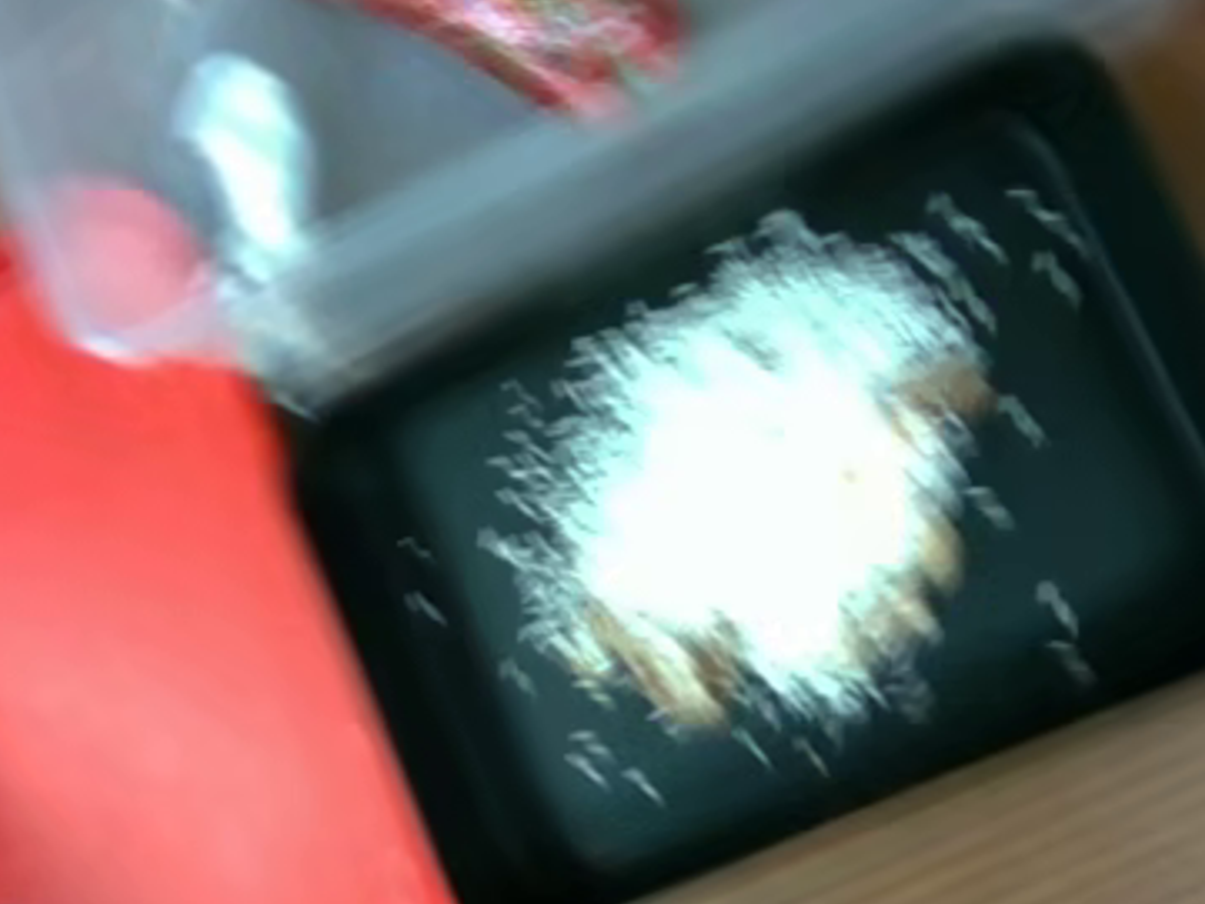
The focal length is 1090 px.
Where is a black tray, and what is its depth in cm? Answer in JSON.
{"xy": [1176, 532], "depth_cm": 32.0}
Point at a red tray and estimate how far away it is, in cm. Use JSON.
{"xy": [11, 695], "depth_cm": 42.1}
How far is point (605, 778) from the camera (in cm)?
36.3
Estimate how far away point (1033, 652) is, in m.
0.329
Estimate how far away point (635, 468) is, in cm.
35.9
